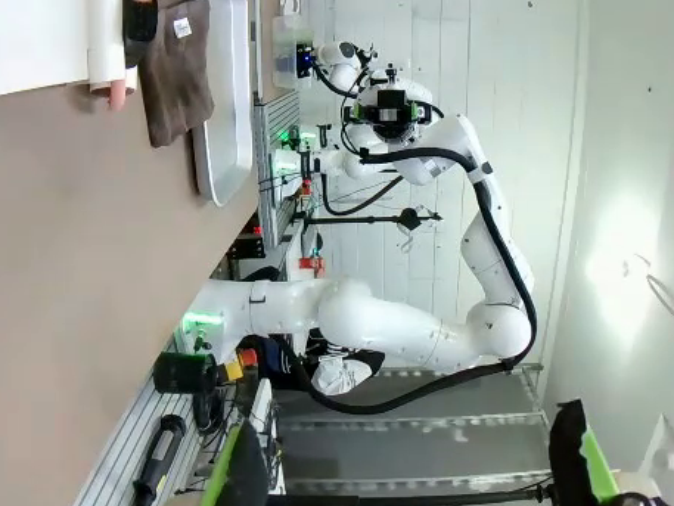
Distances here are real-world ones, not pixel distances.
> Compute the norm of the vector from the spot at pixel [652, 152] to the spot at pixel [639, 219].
Approximately 0.4 meters
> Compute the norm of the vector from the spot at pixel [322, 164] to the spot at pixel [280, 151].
Approximately 0.2 meters
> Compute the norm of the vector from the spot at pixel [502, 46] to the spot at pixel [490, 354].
Approximately 2.8 meters
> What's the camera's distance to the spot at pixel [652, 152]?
Approximately 2.4 meters
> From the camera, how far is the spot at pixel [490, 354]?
Approximately 1.0 meters
